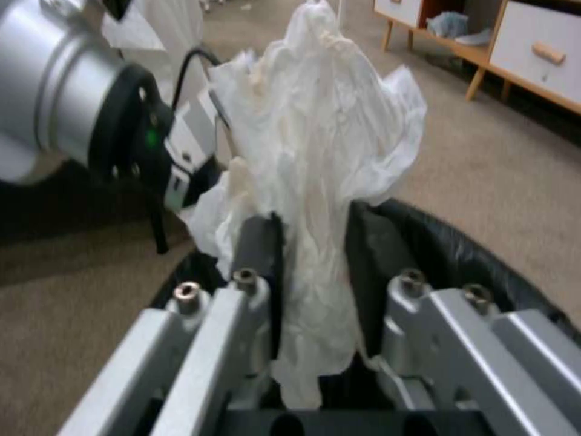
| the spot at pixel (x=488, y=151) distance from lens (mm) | 1107 |
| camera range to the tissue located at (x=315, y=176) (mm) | 116 |
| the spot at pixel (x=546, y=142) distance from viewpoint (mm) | 1162 |
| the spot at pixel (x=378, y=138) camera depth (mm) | 120 |
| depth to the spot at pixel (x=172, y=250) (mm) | 750 |
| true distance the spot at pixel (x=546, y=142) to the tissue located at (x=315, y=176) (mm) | 1463 |
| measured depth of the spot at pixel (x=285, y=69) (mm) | 118 |
